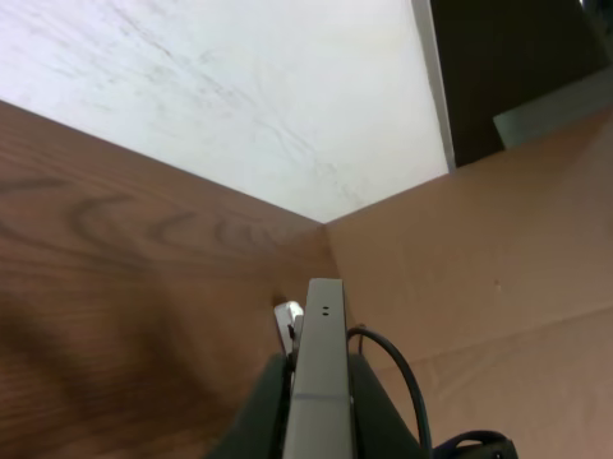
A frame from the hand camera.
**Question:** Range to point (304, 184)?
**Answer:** 0.812 m from the camera.

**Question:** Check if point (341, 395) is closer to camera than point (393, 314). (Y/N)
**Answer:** Y.

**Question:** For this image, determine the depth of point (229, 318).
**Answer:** Point (229, 318) sits about 0.568 m away.

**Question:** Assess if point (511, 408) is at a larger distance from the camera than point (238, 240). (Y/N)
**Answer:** Y.

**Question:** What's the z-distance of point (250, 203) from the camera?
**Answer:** It's roughly 0.772 m from the lens.

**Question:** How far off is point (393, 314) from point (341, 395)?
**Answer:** Best guess: 1.018 m.

